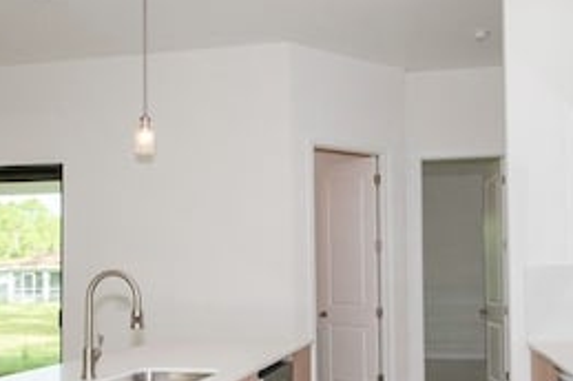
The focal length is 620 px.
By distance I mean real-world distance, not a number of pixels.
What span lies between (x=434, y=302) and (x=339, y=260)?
3666mm

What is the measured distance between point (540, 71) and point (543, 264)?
1101 millimetres

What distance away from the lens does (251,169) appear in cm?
502

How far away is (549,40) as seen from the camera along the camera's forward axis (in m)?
3.53

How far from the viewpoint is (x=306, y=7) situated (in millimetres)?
4423

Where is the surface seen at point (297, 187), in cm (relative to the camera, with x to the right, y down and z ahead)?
(11, -1, 493)

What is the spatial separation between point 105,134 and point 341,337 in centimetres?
275

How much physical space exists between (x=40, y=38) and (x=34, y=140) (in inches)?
37.3

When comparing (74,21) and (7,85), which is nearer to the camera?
(74,21)

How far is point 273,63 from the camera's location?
5.06m

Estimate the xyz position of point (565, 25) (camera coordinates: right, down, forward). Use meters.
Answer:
(1.60, -0.93, 3.53)

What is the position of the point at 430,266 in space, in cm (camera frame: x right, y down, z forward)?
(216, 115, 900)

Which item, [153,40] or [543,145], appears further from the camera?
[153,40]

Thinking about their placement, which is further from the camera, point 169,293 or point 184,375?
point 169,293

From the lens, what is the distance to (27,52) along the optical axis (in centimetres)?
543

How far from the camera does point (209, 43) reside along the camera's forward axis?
16.8 feet

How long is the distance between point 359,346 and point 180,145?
7.79 ft

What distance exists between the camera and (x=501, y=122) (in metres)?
5.68

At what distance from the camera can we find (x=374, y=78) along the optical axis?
557cm

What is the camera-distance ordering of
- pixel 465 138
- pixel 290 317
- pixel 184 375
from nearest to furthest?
1. pixel 184 375
2. pixel 290 317
3. pixel 465 138

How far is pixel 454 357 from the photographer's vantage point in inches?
341

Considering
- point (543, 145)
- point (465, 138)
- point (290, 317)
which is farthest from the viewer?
point (465, 138)

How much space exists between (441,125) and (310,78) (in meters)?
1.41
